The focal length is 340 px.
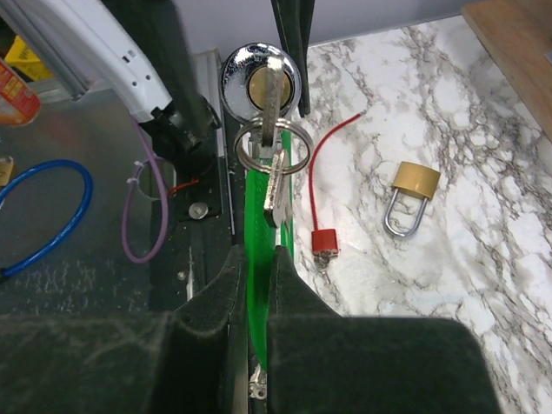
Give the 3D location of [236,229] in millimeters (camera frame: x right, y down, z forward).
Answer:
(-58, 33, 509)

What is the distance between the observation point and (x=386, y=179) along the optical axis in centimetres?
50.1

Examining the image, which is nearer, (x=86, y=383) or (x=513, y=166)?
(x=86, y=383)

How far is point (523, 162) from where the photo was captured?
1.576ft

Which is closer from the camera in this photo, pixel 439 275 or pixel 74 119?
pixel 439 275

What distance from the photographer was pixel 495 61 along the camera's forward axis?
577 millimetres

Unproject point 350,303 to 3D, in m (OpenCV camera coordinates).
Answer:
(0.093, 0.120, 0.425)

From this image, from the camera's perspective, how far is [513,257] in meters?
0.421

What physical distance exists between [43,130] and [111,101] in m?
0.144

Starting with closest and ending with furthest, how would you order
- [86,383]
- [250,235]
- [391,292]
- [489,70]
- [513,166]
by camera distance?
1. [86,383]
2. [250,235]
3. [391,292]
4. [513,166]
5. [489,70]

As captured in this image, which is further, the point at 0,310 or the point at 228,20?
the point at 228,20

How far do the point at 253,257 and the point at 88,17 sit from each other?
374 millimetres

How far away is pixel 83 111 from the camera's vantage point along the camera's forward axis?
0.678 meters

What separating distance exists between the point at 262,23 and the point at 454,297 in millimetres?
591

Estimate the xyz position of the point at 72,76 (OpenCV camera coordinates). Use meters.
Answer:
(-0.410, -0.263, 0.685)

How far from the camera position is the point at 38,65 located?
143.6cm

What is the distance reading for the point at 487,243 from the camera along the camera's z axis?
1.423ft

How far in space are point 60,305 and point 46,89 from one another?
1.643 feet

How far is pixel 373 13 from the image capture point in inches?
26.78

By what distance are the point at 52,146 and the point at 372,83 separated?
0.604 m

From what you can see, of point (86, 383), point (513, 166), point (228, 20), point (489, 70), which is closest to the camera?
point (86, 383)

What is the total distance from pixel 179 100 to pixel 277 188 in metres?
0.066

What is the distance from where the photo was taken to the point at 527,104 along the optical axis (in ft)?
1.712
